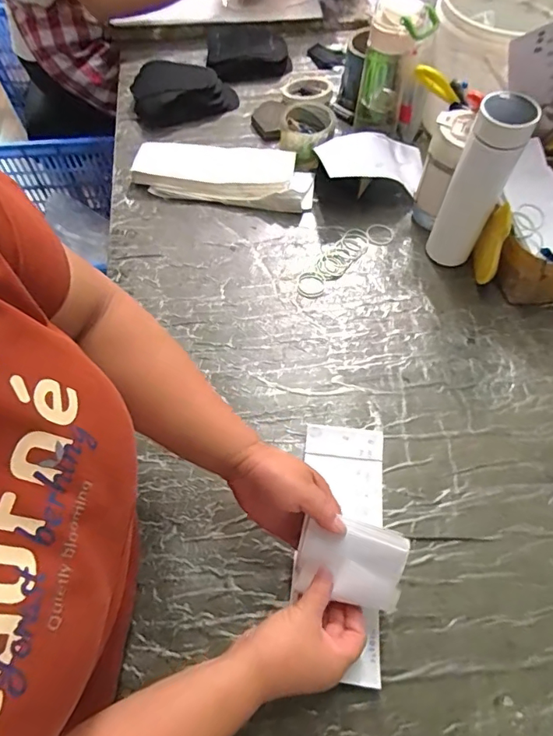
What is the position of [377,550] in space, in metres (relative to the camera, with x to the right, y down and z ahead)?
(0.091, 0.165, 0.430)

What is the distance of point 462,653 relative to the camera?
0.464 meters

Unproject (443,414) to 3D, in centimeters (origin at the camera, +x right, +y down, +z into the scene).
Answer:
(20.9, 5.8, 59.6)

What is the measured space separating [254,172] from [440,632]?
67.4cm

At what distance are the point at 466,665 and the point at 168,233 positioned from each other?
668 millimetres

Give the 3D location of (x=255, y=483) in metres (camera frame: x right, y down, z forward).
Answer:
(-0.019, 0.106, 0.437)

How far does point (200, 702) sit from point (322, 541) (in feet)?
0.532

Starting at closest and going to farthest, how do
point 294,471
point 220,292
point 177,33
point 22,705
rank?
point 22,705
point 294,471
point 220,292
point 177,33

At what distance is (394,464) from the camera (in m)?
0.563

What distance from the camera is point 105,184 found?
1.151m

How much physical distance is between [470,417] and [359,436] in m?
0.150

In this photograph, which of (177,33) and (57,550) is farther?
(177,33)

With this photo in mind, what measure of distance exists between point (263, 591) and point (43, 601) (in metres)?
0.298

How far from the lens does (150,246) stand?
0.722m

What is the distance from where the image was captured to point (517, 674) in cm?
45.5

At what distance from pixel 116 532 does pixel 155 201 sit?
60.6 centimetres

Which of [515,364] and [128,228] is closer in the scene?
[515,364]

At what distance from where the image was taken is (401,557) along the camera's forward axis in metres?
0.424

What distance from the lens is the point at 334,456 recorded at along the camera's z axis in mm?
554

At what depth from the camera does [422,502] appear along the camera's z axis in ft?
1.772

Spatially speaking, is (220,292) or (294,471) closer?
(294,471)

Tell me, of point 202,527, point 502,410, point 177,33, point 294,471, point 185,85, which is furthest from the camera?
point 177,33

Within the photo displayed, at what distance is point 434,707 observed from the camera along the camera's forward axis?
1.451 ft
